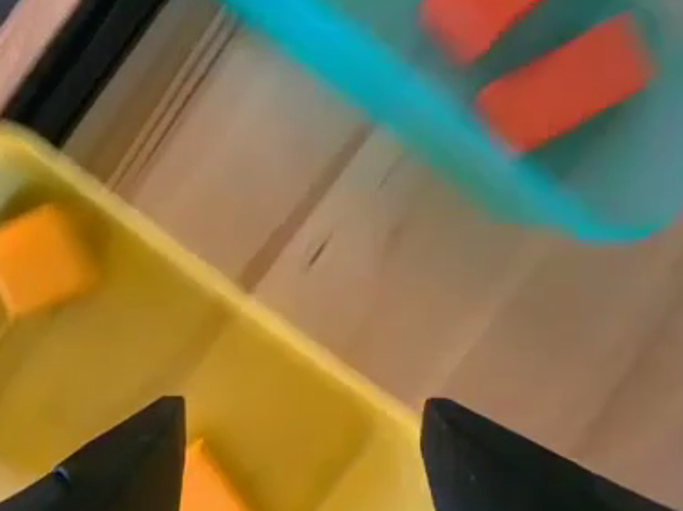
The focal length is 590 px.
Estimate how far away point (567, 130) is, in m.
0.23
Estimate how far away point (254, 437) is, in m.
0.25
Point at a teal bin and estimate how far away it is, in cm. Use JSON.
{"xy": [603, 188], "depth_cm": 23.2}
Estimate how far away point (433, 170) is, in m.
0.24
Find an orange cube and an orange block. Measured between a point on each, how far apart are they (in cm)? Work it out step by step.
Orange cube: pixel (33, 254), depth ≈ 20.7 cm
Orange block: pixel (587, 75), depth ≈ 22.4 cm
Difference across the image ≈ 21.6 cm
Depth difference = 22.4 - 20.7 = 1.7 cm
Distance = √(difference across the image² + depth difference²) = √(21.6² + 1.7²) = 21.7 cm
